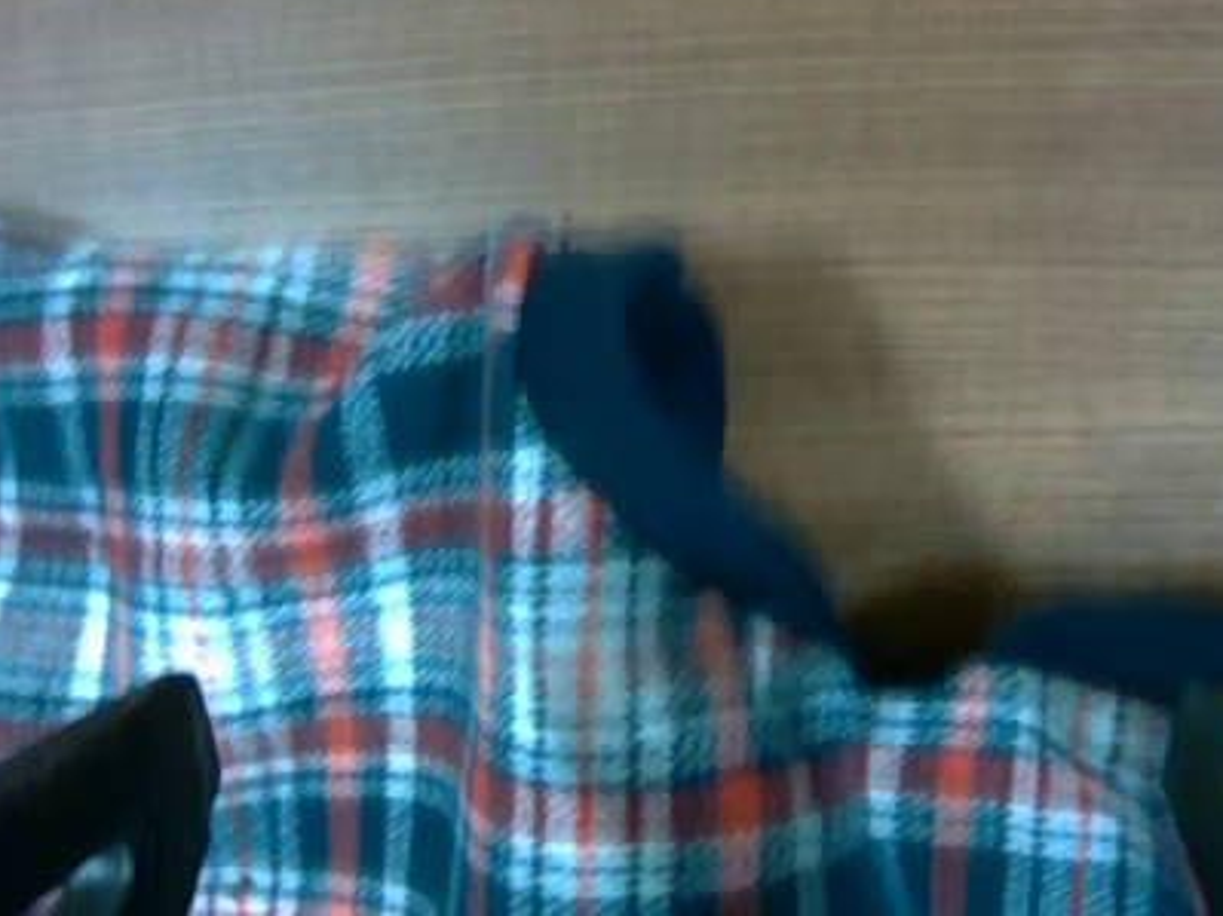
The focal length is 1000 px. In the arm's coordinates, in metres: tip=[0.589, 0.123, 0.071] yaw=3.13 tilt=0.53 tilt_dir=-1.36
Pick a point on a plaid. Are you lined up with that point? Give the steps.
Plaid: at (127, 467)
Spot straight below the gripper: (764, 614)
Error right in the picture ~ -0.121 m
Error up in the picture ~ 0.022 m
Picture right, in the arm's axes = (cos(yaw), sin(yaw)) = (cos(3.13), sin(3.13)) = (-1.000, 0.012)
Picture up, in the arm's axes = (-sin(yaw), cos(yaw)) = (-0.012, -1.000)
Move = error right * picture right + error up * picture up = -0.121 * (-1.000, 0.012) + 0.022 * (-0.012, -1.000) = (0.121, -0.023) m
Target = tip + move = (0.589, 0.123) + (0.121, -0.023) = (0.710, 0.100) m
Distance to move = sqrt(0.121**2 + (-0.023)**2) = 0.123 m
Lined up (within 0.02 m)? 0.123 >= 0.02, so no
